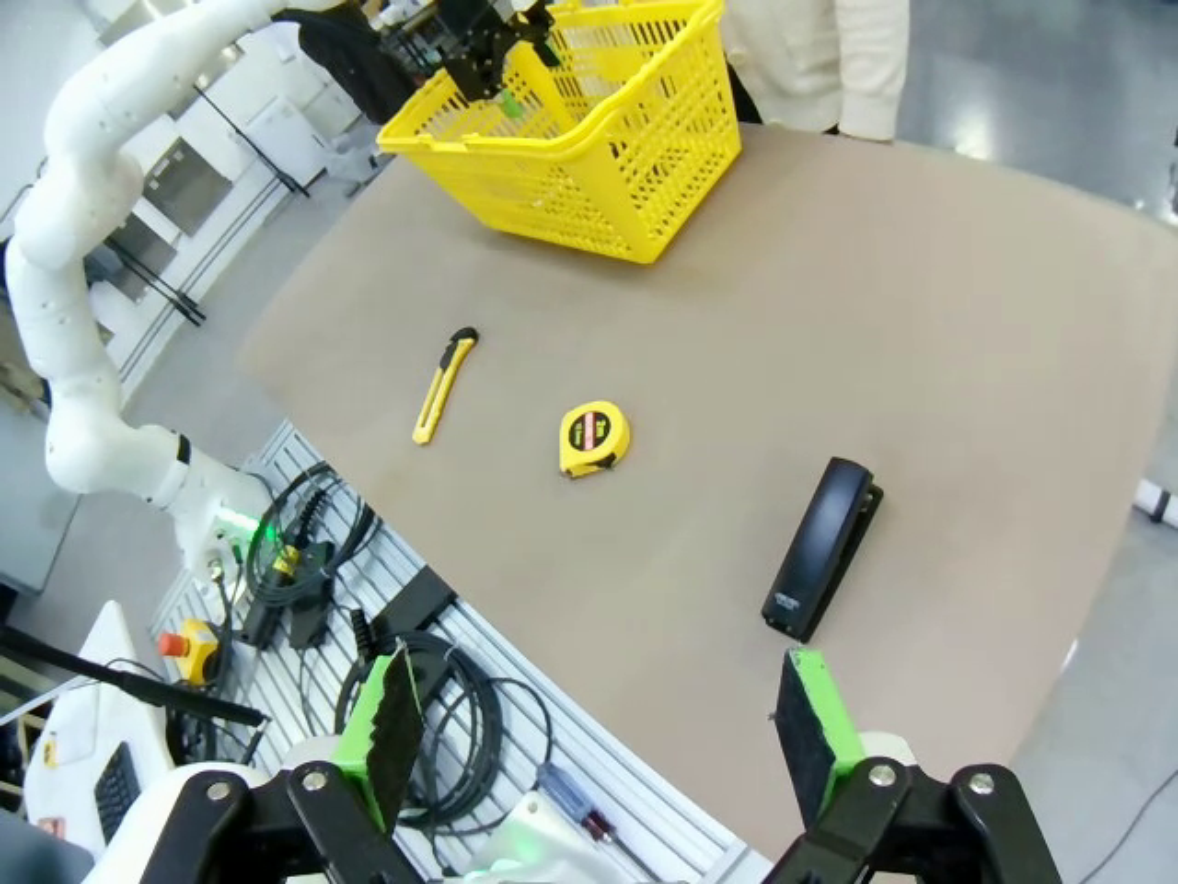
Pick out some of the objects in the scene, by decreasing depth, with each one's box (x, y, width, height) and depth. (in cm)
- yellow utility knife: [412, 326, 67, 120]; 70.8 cm
- yellow tape measure: [560, 401, 71, 78]; 54.6 cm
- yellow plastic basket: [377, 0, 363, 263]; 50.6 cm
- black stapler: [762, 457, 122, 186]; 39.1 cm

